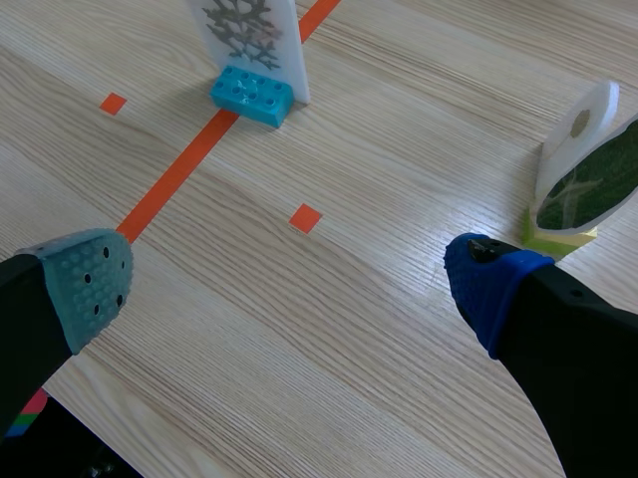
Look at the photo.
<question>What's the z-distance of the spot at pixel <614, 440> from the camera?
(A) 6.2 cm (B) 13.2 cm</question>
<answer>A</answer>
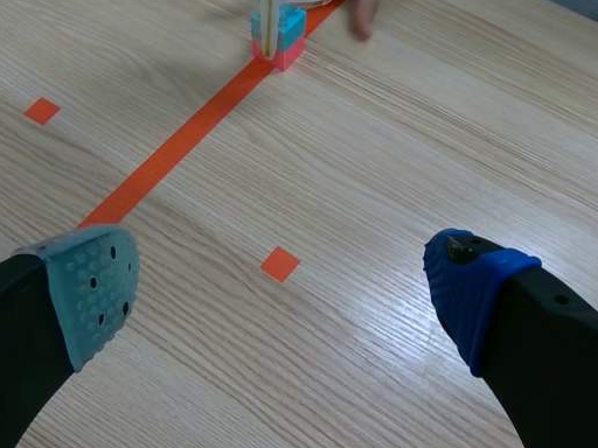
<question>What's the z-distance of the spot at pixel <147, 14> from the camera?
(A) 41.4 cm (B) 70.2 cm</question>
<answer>A</answer>
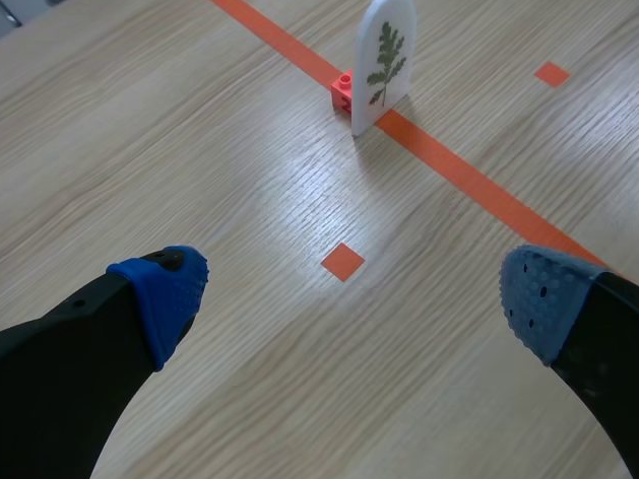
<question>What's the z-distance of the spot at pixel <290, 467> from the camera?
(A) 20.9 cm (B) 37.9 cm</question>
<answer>A</answer>
